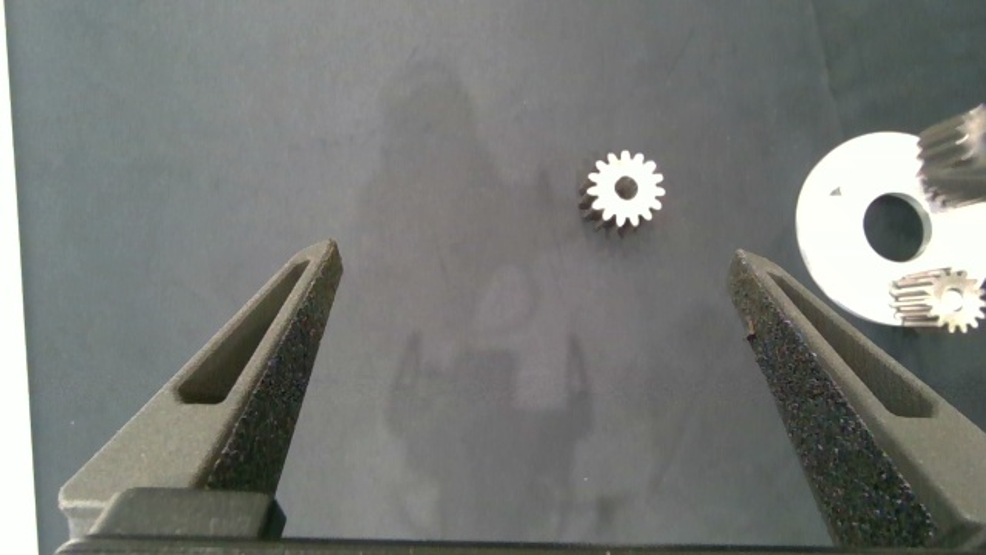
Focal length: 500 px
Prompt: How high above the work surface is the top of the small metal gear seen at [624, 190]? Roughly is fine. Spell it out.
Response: Three centimetres.

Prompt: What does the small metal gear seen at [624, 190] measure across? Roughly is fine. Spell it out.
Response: Five centimetres.

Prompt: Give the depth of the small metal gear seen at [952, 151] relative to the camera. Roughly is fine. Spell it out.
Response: Thirty-one centimetres.

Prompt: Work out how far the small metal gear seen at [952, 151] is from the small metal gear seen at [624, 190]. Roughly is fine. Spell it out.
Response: Twenty centimetres.

